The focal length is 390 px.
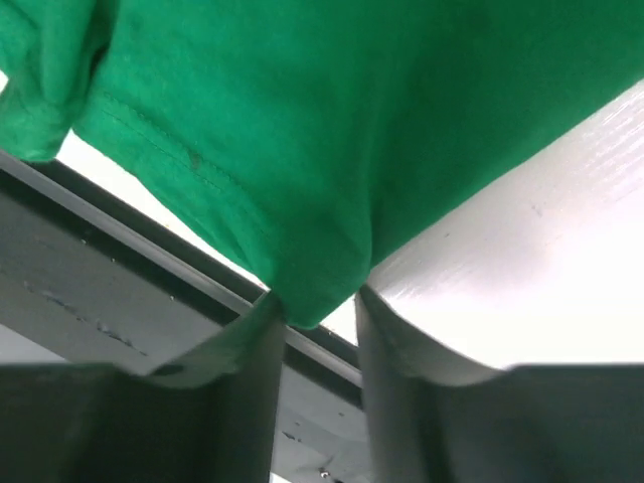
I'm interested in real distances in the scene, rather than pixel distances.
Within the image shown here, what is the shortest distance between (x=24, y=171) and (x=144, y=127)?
83mm

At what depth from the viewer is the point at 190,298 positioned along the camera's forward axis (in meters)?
0.181

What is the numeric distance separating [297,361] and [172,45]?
14.4 cm

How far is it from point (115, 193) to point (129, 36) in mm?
69

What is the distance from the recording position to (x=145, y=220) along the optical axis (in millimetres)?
160

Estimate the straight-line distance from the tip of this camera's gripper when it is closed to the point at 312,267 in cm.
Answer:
2.3

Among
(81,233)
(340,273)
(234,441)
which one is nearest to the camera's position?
(234,441)

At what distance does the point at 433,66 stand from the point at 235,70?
5.2cm

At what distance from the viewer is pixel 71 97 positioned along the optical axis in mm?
112

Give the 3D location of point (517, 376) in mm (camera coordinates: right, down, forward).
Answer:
(20, 14, 40)

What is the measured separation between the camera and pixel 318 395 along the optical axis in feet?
0.669

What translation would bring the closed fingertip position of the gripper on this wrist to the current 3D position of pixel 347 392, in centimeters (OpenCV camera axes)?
(1.3, 5.8, 4.9)

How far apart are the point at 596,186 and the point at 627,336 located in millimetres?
64

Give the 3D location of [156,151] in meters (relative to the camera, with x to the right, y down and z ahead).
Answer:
(-0.051, -0.028, 0.119)

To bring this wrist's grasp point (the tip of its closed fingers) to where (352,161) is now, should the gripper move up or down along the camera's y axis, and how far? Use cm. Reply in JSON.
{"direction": "up", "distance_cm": 4.1}

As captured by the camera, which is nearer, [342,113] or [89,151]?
[342,113]

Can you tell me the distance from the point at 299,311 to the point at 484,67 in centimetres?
9.1

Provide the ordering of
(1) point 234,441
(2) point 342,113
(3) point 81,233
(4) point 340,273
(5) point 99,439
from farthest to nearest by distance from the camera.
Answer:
(3) point 81,233 → (4) point 340,273 → (2) point 342,113 → (1) point 234,441 → (5) point 99,439

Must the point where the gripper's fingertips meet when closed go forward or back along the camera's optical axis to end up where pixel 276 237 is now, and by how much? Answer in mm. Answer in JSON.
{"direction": "back", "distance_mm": 24}

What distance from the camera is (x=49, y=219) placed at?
0.558 ft

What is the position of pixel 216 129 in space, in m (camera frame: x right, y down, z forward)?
(-0.031, -0.033, 0.115)

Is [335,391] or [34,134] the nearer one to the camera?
[34,134]

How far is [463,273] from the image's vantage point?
135 millimetres

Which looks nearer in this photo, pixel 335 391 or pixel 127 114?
pixel 127 114

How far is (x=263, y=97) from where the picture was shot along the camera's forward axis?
109 mm

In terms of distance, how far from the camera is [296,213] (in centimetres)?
12.2

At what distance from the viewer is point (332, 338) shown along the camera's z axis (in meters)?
0.177
